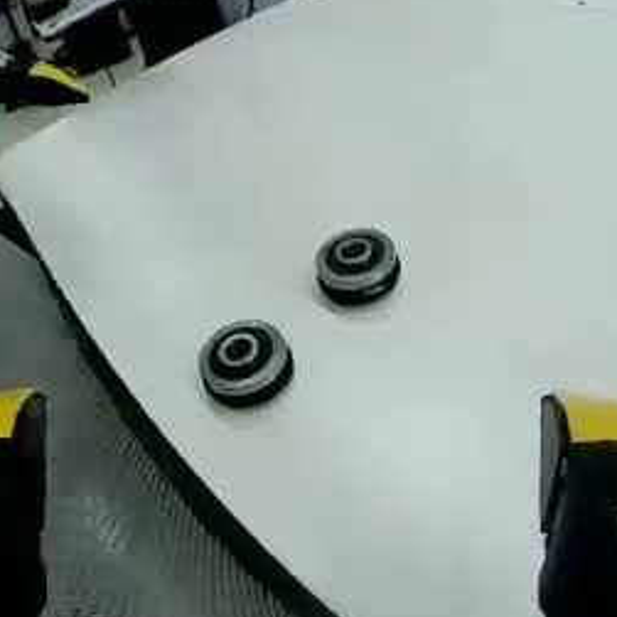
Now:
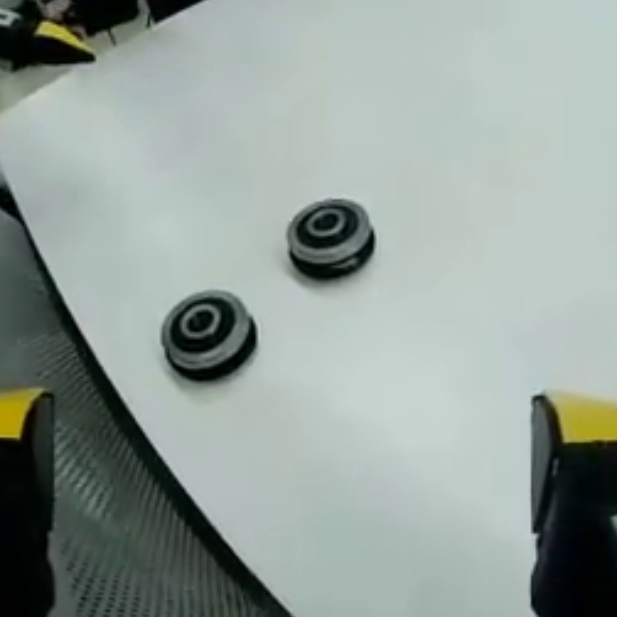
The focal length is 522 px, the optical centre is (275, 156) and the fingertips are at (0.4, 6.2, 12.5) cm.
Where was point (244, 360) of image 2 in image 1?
[282, 387]
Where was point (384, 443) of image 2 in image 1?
[421, 463]
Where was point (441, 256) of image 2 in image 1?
[462, 281]
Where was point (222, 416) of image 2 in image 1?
[262, 442]
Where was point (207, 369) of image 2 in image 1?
[246, 396]
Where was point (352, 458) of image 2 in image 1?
[392, 478]
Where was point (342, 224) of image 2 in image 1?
[369, 252]
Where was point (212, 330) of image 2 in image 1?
[250, 358]
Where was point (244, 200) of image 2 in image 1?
[266, 232]
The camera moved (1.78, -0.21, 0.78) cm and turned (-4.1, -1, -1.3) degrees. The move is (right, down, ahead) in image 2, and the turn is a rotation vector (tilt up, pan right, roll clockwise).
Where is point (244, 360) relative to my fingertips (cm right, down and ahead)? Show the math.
Same point in image 1: (282, 387)
Lens distortion: large, but it mostly cancels out here
Corrected for the turn = (282, 387) rotated by (4.1, 1, 1.3) degrees = (286, 344)
Parallax in x = 286 - 244 = 42 px
Pixels from centre = 286 - 275 = 11 px
Depth = (focal length · move right - pixels from centre · move ahead) / parallax = (522 · 1.78 - 11 · 0.78) / 42 = (929.16 - 8.58) / 42 = 920.58 / 42 = 21.9 cm
Right of the camera ≈ -1.4 cm
Down from the camera ≈ 9.0 cm
From the fingertips = (right, down, depth) - fingertips = (-1.4, 9.0, 21.9) - (0.4, 6.2, 12.5) = (-1.8, 2.8, 9.4) cm
Would closing now pinch that exact spot? no
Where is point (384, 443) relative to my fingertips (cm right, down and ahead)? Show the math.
Same point in image 1: (421, 463)
Lens distortion: too large to triangulate
Depth ≈ 17.2 cm
Right of the camera ≈ 4.1 cm
Down from the camera ≈ 10.8 cm
From the fingertips = (right, down, depth) - fingertips = (4.1, 10.8, 17.2) - (0.4, 6.2, 12.5) = (3.7, 4.6, 4.7) cm
Would closing now pinch that exact spot? no
